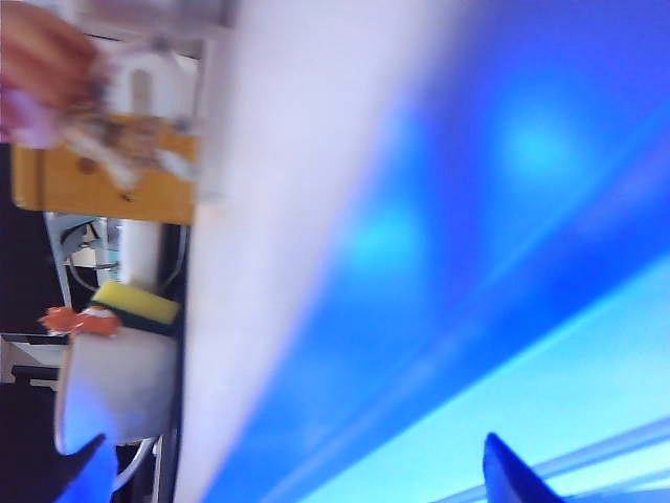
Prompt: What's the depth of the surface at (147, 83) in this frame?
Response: Approximately 183 millimeters.

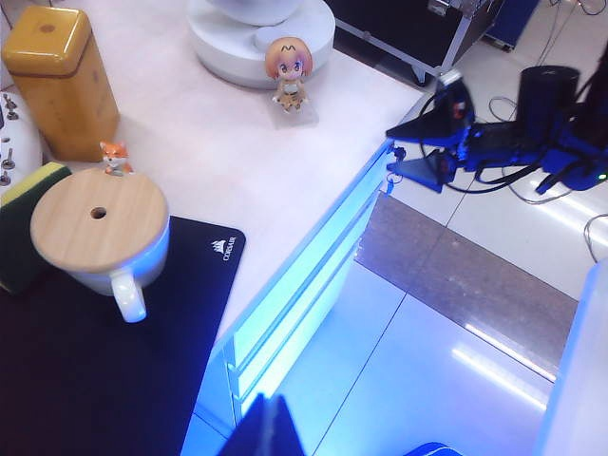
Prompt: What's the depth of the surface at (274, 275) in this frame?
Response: Approximately 440 millimeters.

